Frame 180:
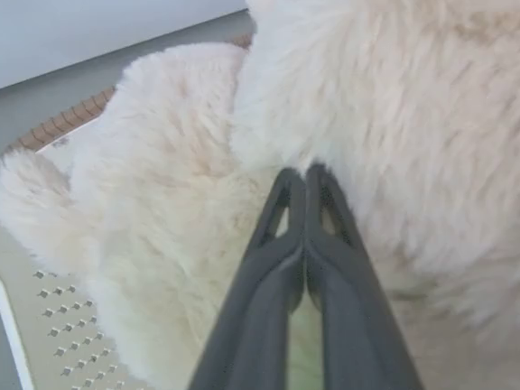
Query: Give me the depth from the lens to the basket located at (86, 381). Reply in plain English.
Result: The z-distance from the camera to the basket located at (86, 381) is 29.8 cm.
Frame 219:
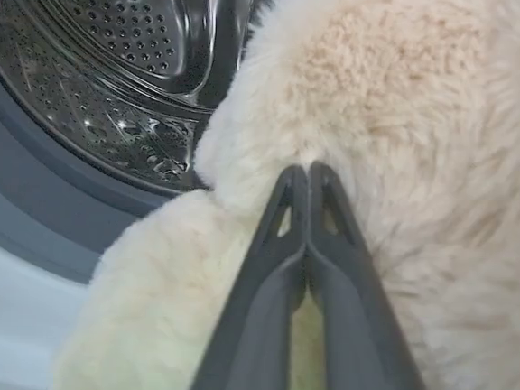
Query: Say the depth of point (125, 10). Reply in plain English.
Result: The distance from the camera to point (125, 10) is 54.2 cm.
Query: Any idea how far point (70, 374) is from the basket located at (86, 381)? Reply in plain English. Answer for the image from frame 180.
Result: The straight-line distance between point (70, 374) and the basket located at (86, 381) is 1.3 cm.
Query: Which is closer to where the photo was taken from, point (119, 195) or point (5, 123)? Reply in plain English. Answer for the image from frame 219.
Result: Of point (119, 195) and point (5, 123), the shallower in depth is point (5, 123).
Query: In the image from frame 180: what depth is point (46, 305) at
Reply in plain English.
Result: Point (46, 305) appears at a camera distance of 29.5 cm.
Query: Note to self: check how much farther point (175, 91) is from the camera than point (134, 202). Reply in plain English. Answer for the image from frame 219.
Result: Relative to the camera, point (175, 91) is deeper than point (134, 202) by 28.2 cm.
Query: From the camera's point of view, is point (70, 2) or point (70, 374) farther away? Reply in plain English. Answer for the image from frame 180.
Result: Comparing how far point (70, 374) and point (70, 2) are from the camera, the farther is point (70, 2).
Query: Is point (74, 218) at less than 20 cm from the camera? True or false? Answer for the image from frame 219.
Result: false
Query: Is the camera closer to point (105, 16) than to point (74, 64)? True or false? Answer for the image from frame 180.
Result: true
